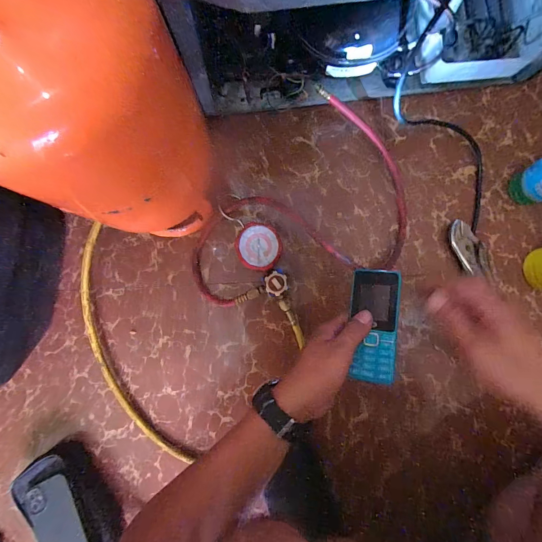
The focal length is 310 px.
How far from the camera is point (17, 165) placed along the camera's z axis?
0.791 ft

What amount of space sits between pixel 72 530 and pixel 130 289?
1.242 feet

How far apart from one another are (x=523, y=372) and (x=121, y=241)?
55.7cm

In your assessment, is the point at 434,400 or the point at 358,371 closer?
the point at 358,371

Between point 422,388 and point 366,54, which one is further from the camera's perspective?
point 422,388

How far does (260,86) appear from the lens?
19.67 inches

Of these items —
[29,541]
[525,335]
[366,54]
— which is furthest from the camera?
[29,541]

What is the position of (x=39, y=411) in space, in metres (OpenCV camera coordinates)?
(-0.398, 0.242, 0.528)

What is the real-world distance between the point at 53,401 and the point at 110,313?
0.182 meters

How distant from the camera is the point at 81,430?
0.516 m

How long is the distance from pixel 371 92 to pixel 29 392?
2.516ft

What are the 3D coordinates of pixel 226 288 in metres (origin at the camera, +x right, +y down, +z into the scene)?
(-0.075, 0.030, 0.519)

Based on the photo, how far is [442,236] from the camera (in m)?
0.519

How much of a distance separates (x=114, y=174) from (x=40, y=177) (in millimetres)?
101

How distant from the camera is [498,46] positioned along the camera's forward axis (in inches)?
18.82

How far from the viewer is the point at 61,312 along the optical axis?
1.725 ft

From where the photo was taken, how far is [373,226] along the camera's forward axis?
1.716 ft

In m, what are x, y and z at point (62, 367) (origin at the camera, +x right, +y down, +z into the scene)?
(-0.355, 0.165, 0.524)

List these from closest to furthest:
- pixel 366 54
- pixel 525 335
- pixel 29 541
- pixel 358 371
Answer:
pixel 525 335 < pixel 358 371 < pixel 366 54 < pixel 29 541

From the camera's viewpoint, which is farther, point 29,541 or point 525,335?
point 29,541

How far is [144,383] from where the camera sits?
0.514 meters

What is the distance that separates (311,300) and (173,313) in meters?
0.235

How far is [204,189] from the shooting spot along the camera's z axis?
498mm
